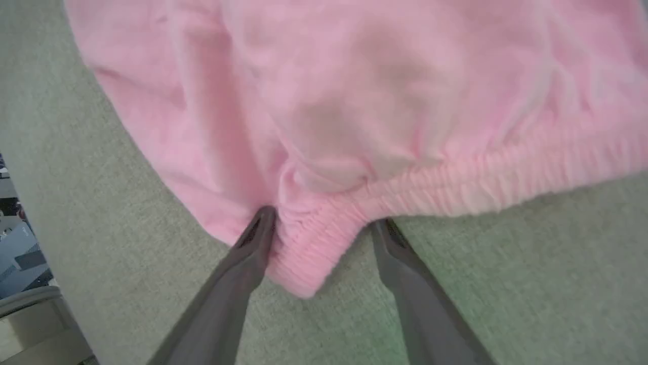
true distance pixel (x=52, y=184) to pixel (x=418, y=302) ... 17 cm.
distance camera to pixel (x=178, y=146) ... 10 cm.
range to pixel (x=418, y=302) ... 7 cm.
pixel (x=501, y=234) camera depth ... 10 cm.
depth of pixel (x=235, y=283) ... 7 cm.
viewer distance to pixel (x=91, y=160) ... 12 cm.
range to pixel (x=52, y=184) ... 12 cm.
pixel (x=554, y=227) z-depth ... 10 cm.
